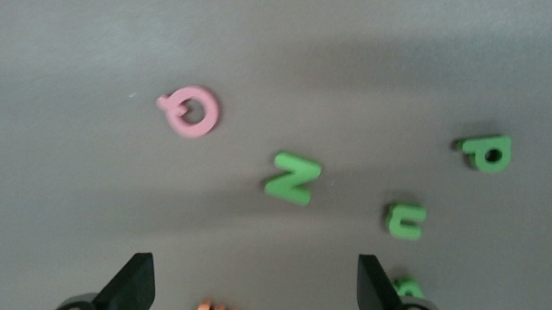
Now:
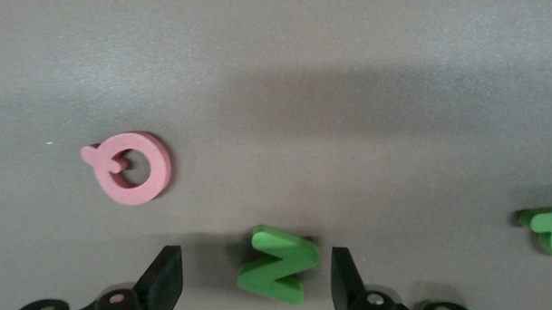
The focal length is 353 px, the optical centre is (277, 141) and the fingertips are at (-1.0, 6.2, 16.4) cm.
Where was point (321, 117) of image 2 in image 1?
[322, 75]
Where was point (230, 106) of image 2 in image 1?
[260, 67]
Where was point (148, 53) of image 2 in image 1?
[202, 29]
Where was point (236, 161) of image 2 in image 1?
[264, 107]
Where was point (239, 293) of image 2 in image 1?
[265, 197]
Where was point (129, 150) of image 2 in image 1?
[189, 99]
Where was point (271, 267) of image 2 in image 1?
[288, 178]
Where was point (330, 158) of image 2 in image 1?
[328, 104]
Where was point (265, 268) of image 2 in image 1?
[283, 179]
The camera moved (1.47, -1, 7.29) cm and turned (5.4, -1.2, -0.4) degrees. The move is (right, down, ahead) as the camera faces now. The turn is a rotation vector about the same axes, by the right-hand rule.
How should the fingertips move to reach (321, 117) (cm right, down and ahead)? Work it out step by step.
Same point in image 1: (322, 75)
Lens distortion: small
Corrected for the turn = (322, 75) rotated by (-5.4, 1.2, 0.4) degrees = (329, 109)
Parallax in x = 329 − 321 = 8 px, too small to triangulate
Depth ≈ 15.6 cm
Right of the camera = (x − centre x) × depth / focal length = (321 − 277) × 15.6 / 353 = 1.9 cm
Down from the camera = (y − centre y) × depth / focal length = (117 − 141) × 15.6 / 353 = -1.1 cm
From the fingertips = (right, down, depth) − fingertips = (1.9, -1.1, 15.6) − (-1.0, 6.2, 16.4) = (2.9, -7.3, -0.8) cm
Between the fingers? no
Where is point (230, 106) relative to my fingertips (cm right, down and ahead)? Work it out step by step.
Same point in image 1: (260, 67)
Lens distortion: small
Corrected for the turn = (260, 67) rotated by (-5.4, 1.2, 0.4) degrees = (268, 101)
Parallax in x = 268 − 230 = 38 px
Pixels from centre = 268 − 277 = -9 px
Depth = (focal length × move right − pixels from centre × move ahead) / parallax = (353 × 1.47 − (-9) × 7.29) / 38 = (518.91 − (-65.61)) / 38 = 584.52 / 38 = 15.4 cm
Right of the camera = (x − centre x) × depth / focal length = (230 − 277) × 15.4 / 353 = -2.1 cm
Down from the camera = (y − centre y) × depth / focal length = (106 − 141) × 15.4 / 353 = -1.5 cm
From the fingertips = (right, down, depth) − fingertips = (-2.1, -1.5, 15.4) − (-1.0, 6.2, 16.4) = (-1.1, -7.7, -1.0) cm
Between the fingers? no
